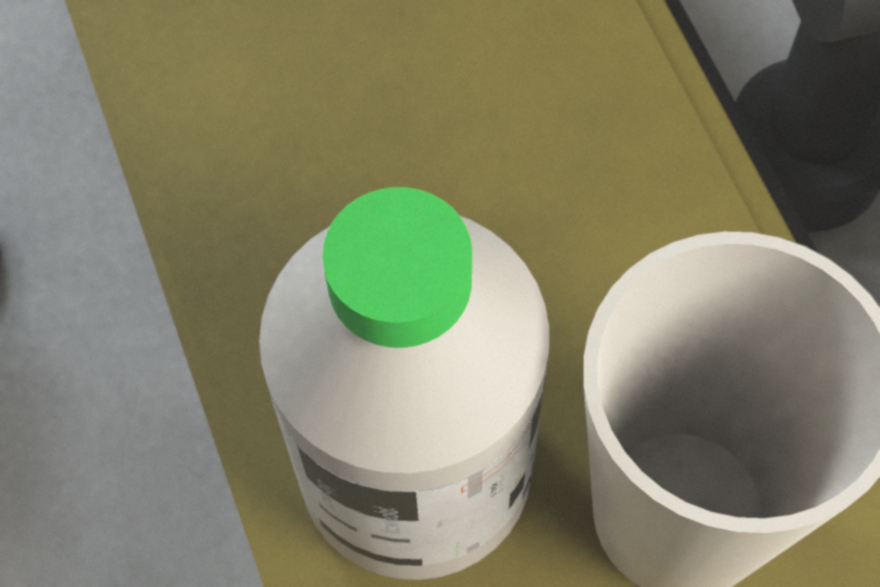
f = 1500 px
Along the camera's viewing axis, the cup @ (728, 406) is 40.0 cm out.
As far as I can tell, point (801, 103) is 57.8 cm from the camera.
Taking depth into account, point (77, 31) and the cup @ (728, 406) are 24.0 cm apart.
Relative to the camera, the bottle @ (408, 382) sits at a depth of 31.2 cm.
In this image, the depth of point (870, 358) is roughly 33.3 cm.
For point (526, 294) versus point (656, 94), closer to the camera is point (526, 294).
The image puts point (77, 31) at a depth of 48.4 cm.
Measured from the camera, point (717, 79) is 56.3 cm away.
